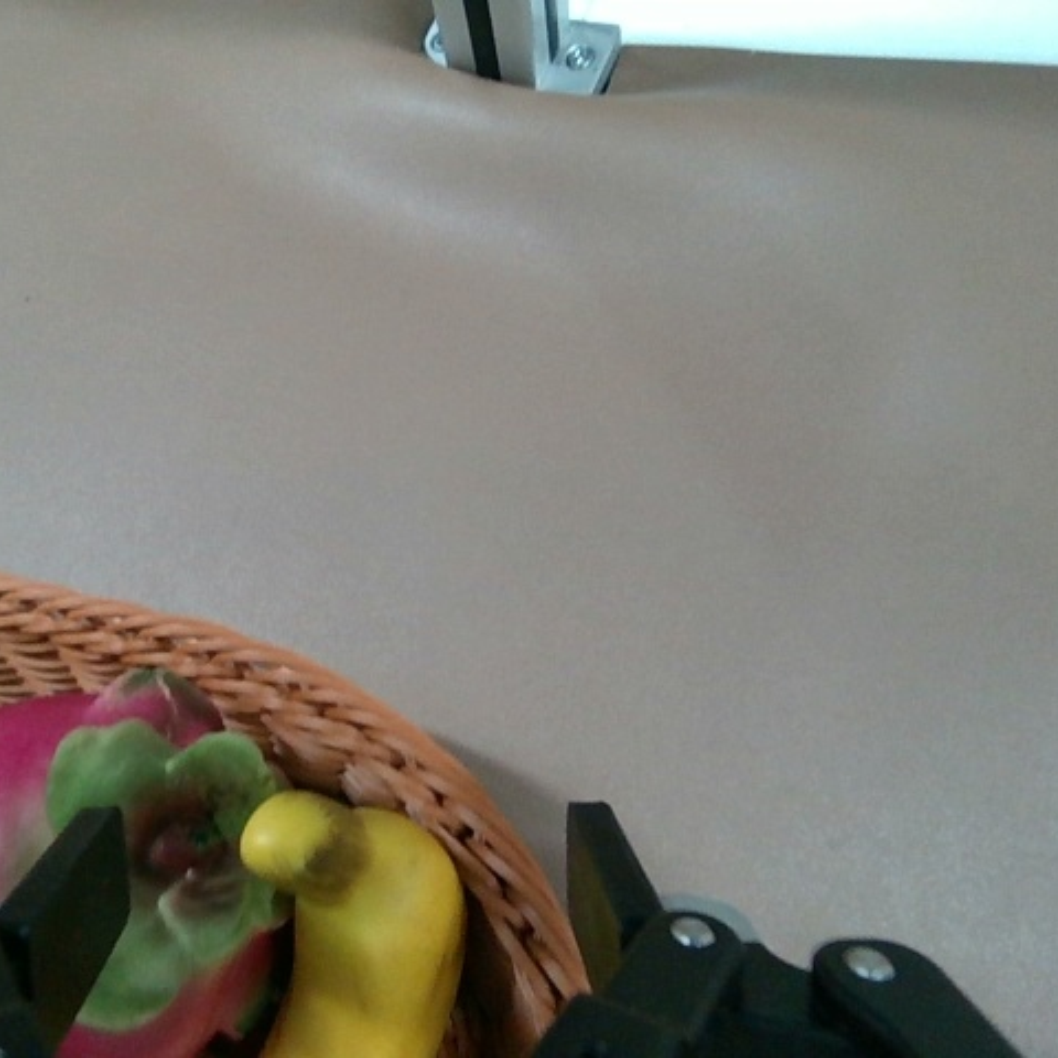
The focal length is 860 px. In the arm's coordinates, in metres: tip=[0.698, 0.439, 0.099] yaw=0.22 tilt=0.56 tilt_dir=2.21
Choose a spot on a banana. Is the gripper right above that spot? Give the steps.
Banana: at (371, 880)
Where the gripper would land: (357, 844)
Gap right in the picture ≈ 0.000 m
Gap up in the picture ≈ -0.006 m
Picture right, in the arm's axes = (cos(yaw), sin(yaw)) = (cos(0.22), sin(0.22)) = (0.976, 0.218)
Picture up, in the arm's axes = (-sin(yaw), cos(yaw)) = (-0.218, 0.976)
Move = gap right × picture right + gap up × picture up = 0.000 × (0.976, 0.218) + (-0.006) × (-0.218, 0.976) = (0.001, -0.006) m
Target = tip + move = (0.698, 0.439) + (0.001, -0.006) = (0.699, 0.433) m
Length of the move = √(0.001² + (-0.006)²) = 0.006 m
Lined up (within 0.02 m)? 0.006 < 0.02, so yes
